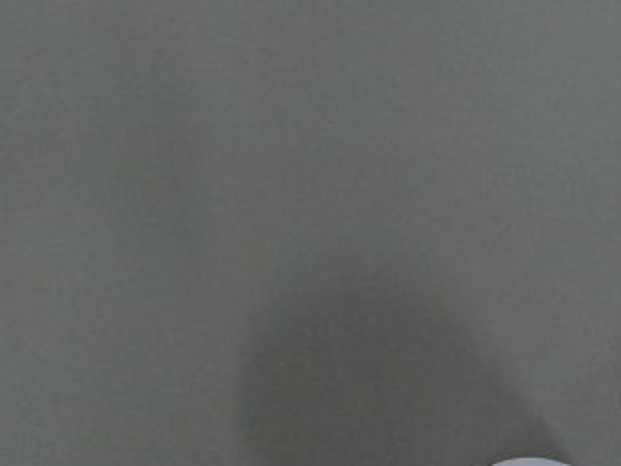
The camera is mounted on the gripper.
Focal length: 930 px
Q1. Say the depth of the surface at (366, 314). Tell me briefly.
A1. The surface at (366, 314) appears at a camera distance of 29.5 cm.

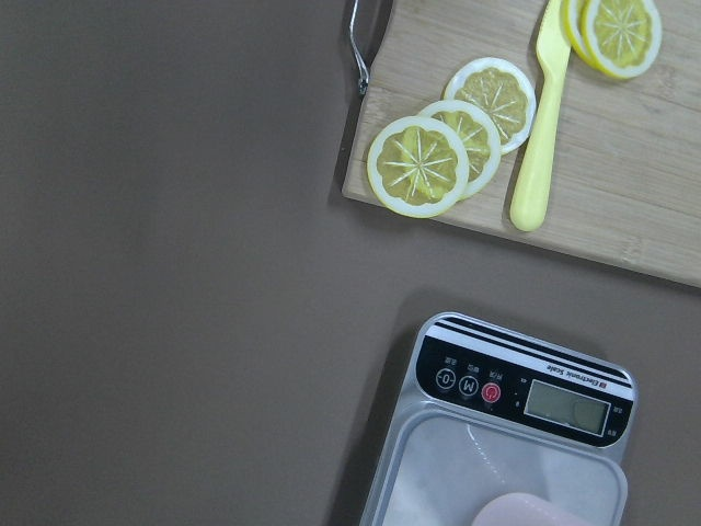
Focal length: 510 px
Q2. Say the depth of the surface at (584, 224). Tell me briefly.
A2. The surface at (584, 224) appears at a camera distance of 31.6 cm.

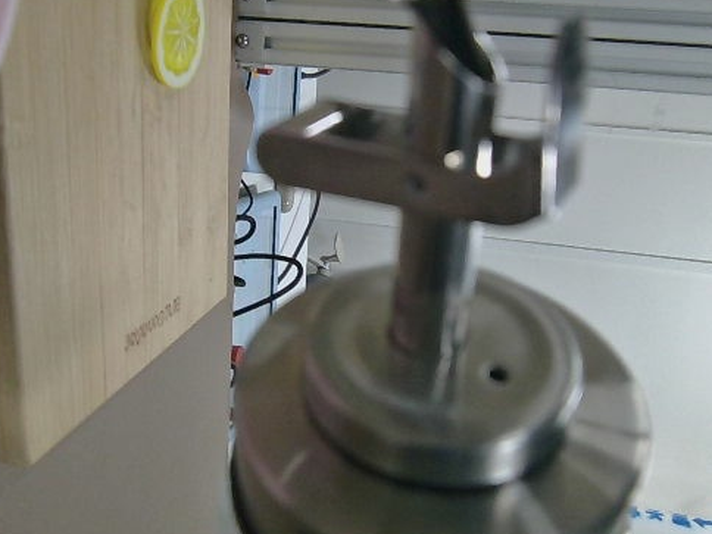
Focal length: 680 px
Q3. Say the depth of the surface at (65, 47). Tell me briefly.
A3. The surface at (65, 47) appears at a camera distance of 27.9 cm.

